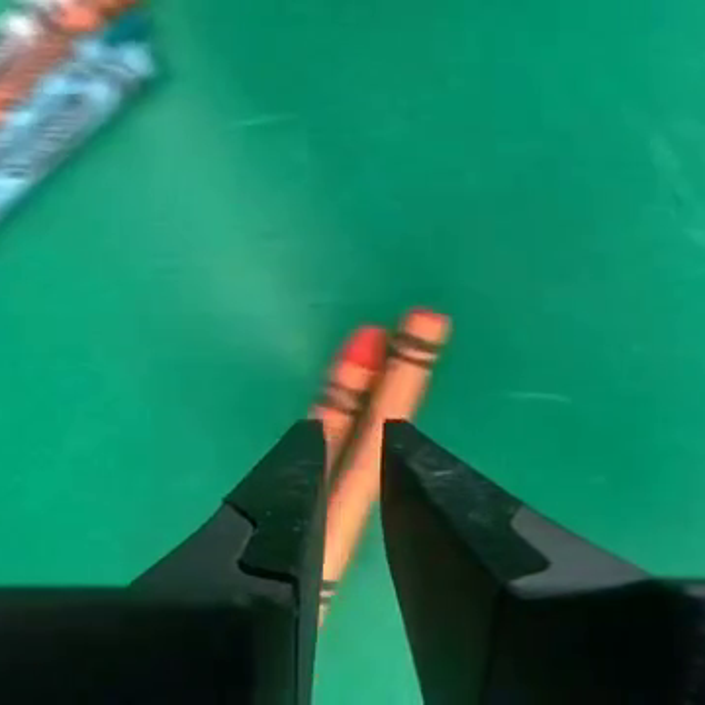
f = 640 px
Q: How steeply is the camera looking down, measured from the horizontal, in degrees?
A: 84
